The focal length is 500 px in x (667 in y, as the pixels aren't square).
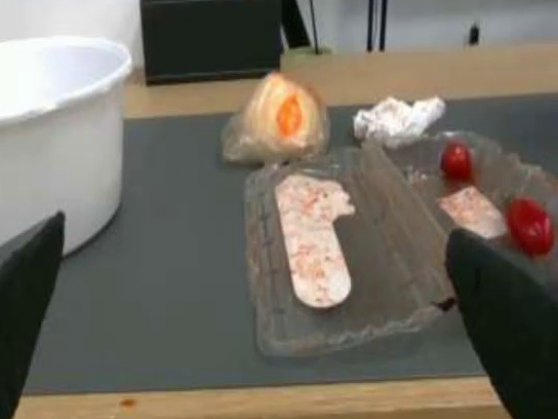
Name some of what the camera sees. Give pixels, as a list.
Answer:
- clear hinged tray (430,234)

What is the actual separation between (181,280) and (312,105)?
216 mm

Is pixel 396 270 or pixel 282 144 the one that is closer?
pixel 396 270

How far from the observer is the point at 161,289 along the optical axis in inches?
12.55

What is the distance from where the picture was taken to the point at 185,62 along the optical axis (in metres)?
0.734

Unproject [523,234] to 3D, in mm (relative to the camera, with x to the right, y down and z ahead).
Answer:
(152, 12, 333)

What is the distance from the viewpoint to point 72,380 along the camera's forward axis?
9.92 inches

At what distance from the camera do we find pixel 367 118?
1.677ft

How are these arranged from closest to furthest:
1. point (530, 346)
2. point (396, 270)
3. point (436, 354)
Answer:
point (530, 346)
point (436, 354)
point (396, 270)

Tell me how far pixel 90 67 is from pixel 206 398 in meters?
0.302

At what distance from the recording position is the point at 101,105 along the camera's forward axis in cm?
33.4

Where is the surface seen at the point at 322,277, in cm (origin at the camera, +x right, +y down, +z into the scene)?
(2.7, 3.3, 32.2)

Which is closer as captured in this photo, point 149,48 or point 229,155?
point 229,155

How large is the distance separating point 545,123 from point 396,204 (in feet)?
0.850

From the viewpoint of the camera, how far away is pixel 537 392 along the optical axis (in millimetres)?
100

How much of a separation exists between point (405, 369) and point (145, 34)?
578 mm

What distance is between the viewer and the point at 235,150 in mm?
471

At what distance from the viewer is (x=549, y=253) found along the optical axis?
1.094ft
